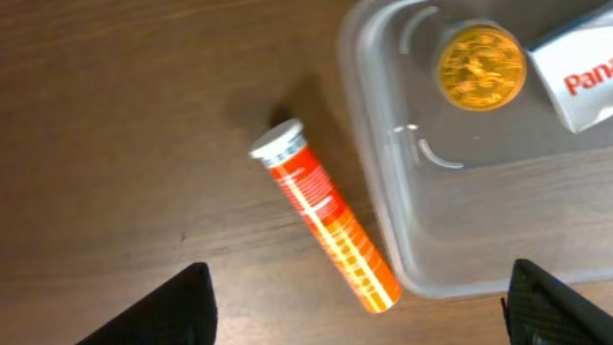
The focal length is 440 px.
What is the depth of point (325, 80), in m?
0.272
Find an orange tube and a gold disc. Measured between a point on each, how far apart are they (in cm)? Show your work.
Orange tube: pixel (280, 148), depth ≈ 25.4 cm
Gold disc: pixel (481, 61), depth ≈ 20.5 cm
Offset across the image ≈ 11.2 cm
Depth offset = 25.4 − 20.5 = 4.9 cm
Distance = √(offset across the image² + depth offset²) = √(11.2² + 4.9²) = 12.2 cm
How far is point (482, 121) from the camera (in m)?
0.269
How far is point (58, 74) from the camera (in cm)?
28.8
